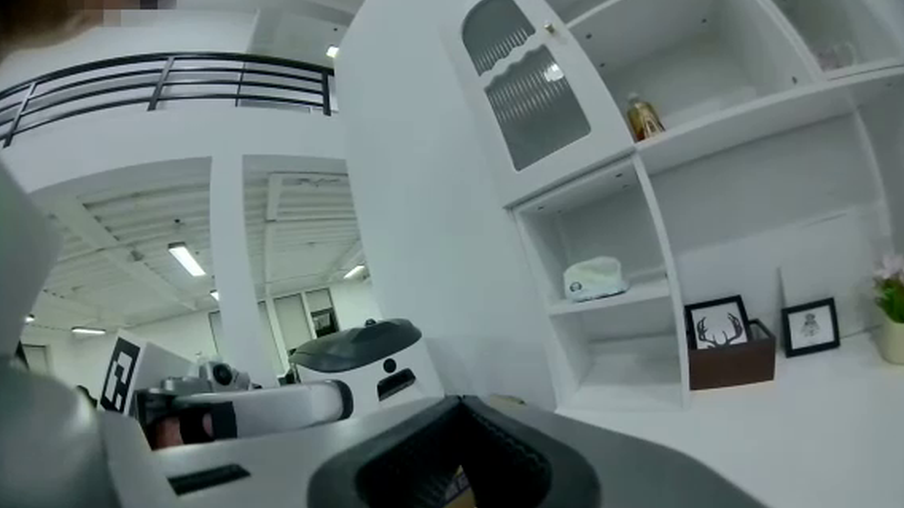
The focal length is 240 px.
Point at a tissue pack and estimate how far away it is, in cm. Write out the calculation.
Location: (594, 277)
Opposite edges: (564, 283), (621, 274)
Span in pixels = sqrt((621 - 564)^2 + (283 - 274)^2) = 58 px
True span: about 11.7 cm
Depth = focal length * true span / span in pixels = 240 * 11.7 / 58 = 48.4 cm
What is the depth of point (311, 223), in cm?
277.1
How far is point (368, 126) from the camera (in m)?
1.395
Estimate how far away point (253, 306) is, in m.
1.160
